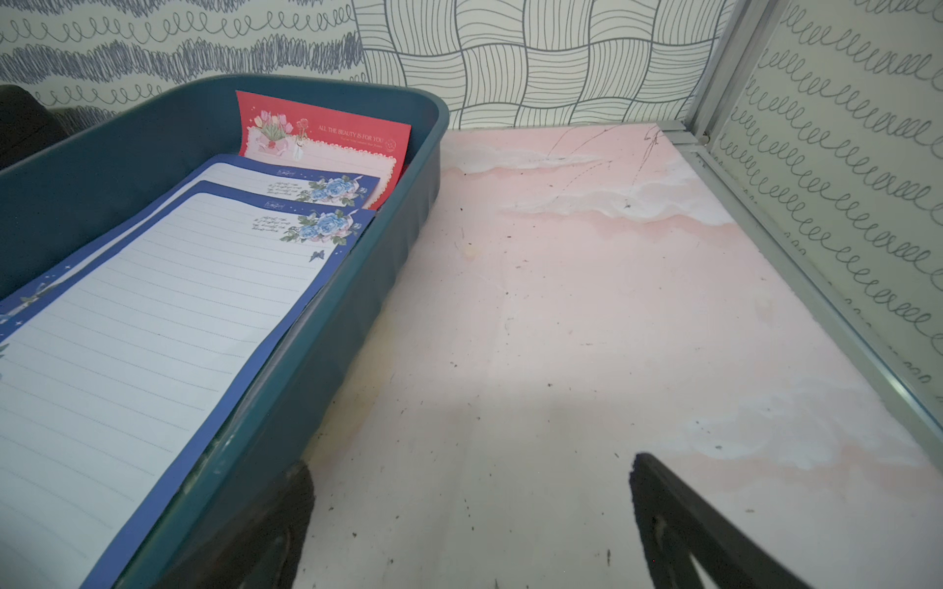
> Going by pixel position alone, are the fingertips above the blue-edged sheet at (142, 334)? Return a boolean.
False.
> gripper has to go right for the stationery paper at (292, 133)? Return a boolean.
false
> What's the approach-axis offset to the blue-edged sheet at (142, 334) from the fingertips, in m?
Something like 0.103 meters.
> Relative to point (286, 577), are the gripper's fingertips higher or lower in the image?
In the image, the gripper's fingertips appear higher than point (286, 577).
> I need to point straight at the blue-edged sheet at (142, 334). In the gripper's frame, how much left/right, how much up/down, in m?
It's 0.199 meters left and 0.025 meters down.
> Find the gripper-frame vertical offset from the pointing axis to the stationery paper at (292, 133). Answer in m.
Shift 0.071 meters up.
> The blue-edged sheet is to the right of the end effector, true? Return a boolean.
false
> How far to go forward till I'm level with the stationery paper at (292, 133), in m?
The stationery paper at (292, 133) is 0.271 meters ahead.
